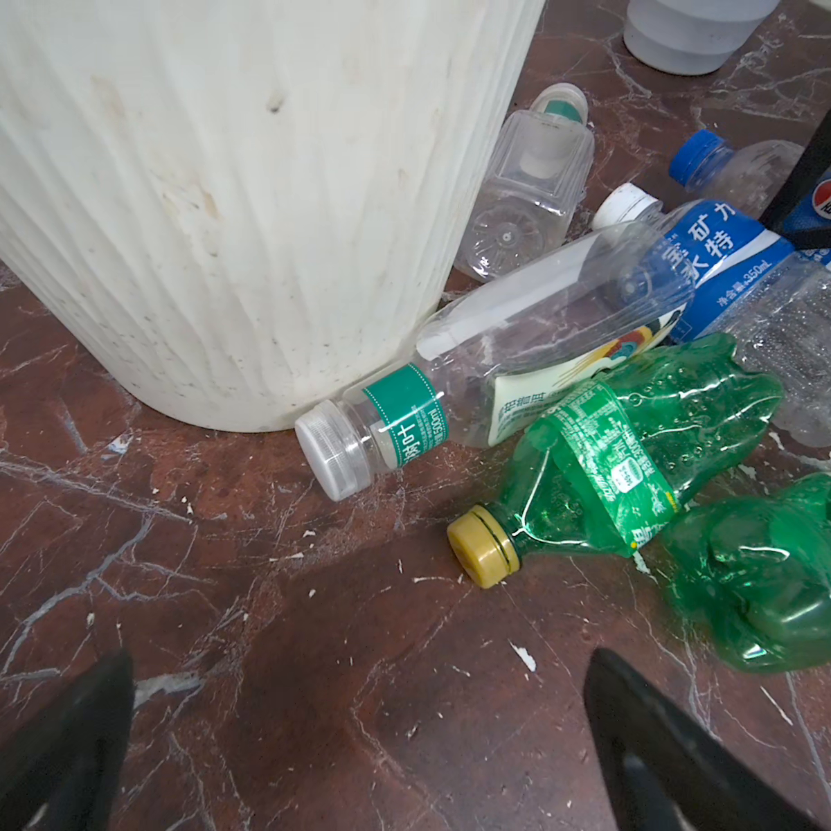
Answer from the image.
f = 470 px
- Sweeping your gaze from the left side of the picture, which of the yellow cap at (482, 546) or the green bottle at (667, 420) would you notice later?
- The green bottle.
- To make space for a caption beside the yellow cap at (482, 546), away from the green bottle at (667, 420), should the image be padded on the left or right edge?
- Left.
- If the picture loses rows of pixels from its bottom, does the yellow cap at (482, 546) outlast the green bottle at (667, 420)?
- No.
